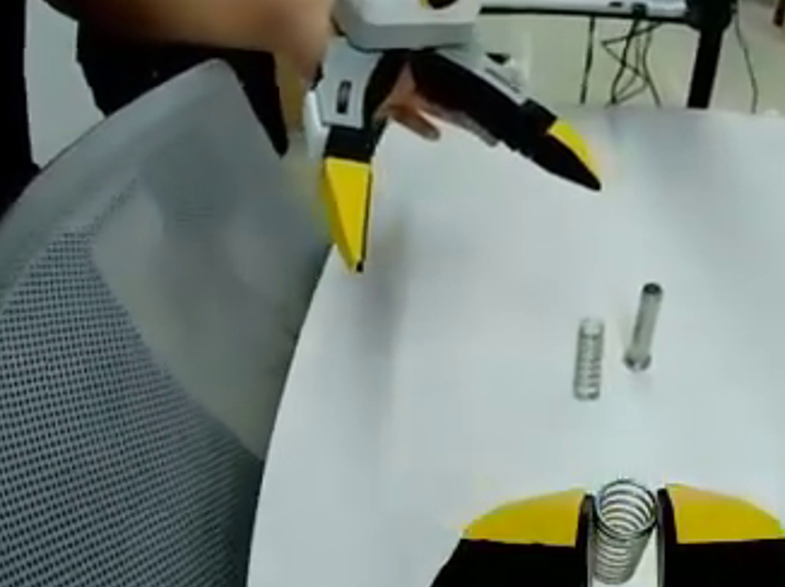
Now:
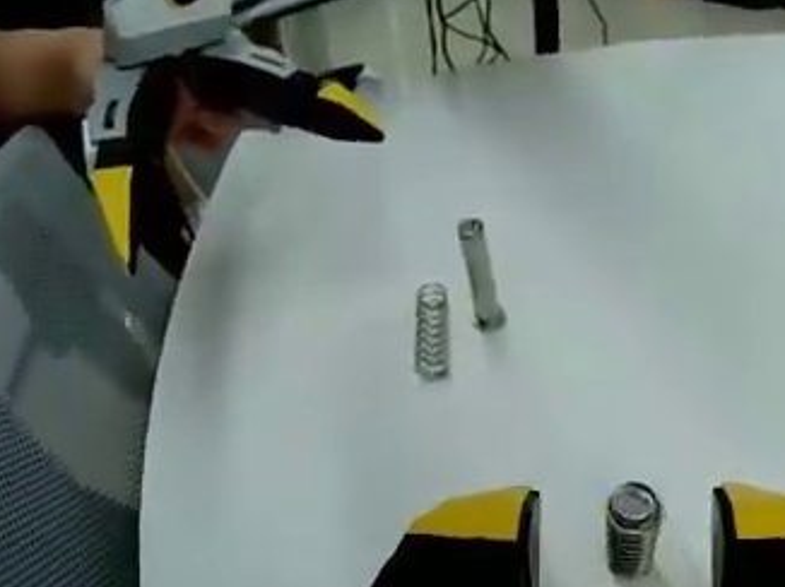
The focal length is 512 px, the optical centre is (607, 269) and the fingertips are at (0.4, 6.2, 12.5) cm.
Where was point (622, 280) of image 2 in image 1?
[747, 351]
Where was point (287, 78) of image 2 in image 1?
[520, 104]
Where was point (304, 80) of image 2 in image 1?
[538, 113]
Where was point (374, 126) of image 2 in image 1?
[594, 175]
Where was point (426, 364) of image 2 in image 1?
[582, 387]
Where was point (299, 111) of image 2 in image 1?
[523, 136]
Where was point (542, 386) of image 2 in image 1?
[673, 425]
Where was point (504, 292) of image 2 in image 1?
[652, 338]
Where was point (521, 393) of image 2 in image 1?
[655, 425]
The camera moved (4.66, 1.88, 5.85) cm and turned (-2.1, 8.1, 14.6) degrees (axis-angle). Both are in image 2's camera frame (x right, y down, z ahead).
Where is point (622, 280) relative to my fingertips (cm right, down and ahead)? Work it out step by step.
Same point in image 1: (747, 351)
Lens distortion: too large to triangulate
Depth by eye ≈ 27.6 cm
Right of the camera = (x − centre x) × depth / focal length = (622 − 607) × 27.6 / 512 = 0.8 cm
Down from the camera = (y − centre y) × depth / focal length = (280 − 269) × 27.6 / 512 = 0.6 cm
From the fingertips = (right, down, depth) − fingertips = (0.8, 0.6, 27.6) − (0.4, 6.2, 12.5) = (0.4, -5.6, 15.1) cm
Would closing now pinch that exact spot? no
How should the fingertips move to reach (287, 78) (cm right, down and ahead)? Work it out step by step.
Same point in image 1: (520, 104)
Lens distortion: too large to triangulate
Depth by eye ≈ 22.4 cm
Right of the camera ≈ -17.4 cm
Down from the camera ≈ -10.4 cm
From the fingertips = (right, down, depth) − fingertips = (-17.4, -10.4, 22.4) − (0.4, 6.2, 12.5) = (-17.8, -16.6, 9.9) cm
Would closing now pinch that exact spot? no
